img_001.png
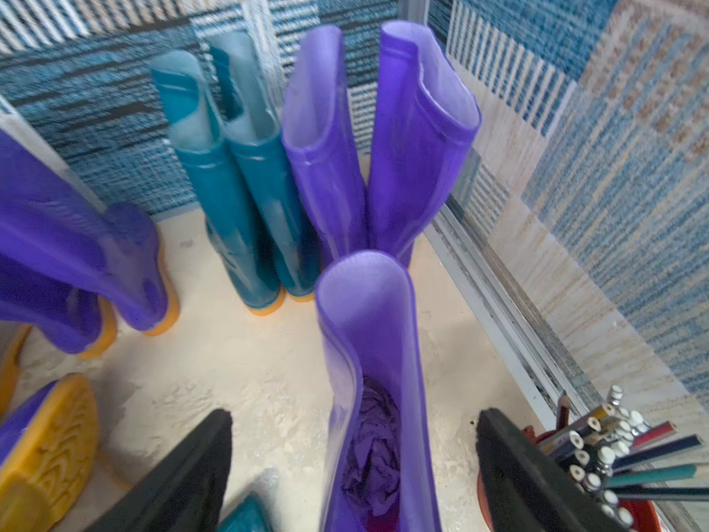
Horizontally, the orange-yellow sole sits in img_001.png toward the left.
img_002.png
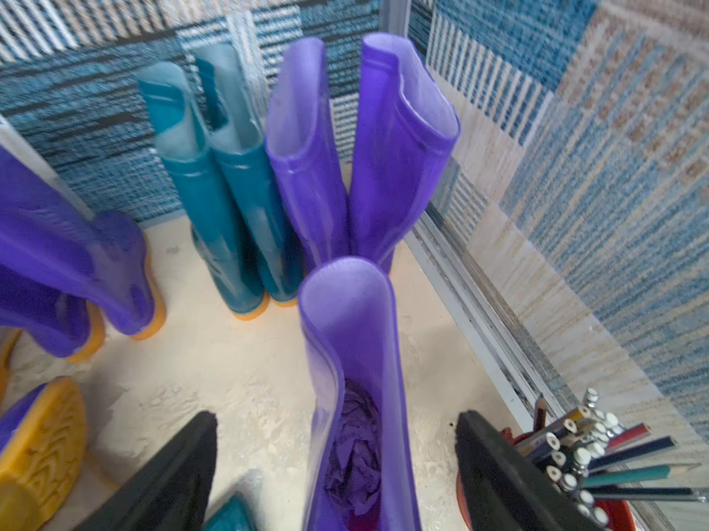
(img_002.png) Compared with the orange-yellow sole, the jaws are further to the right in the image.
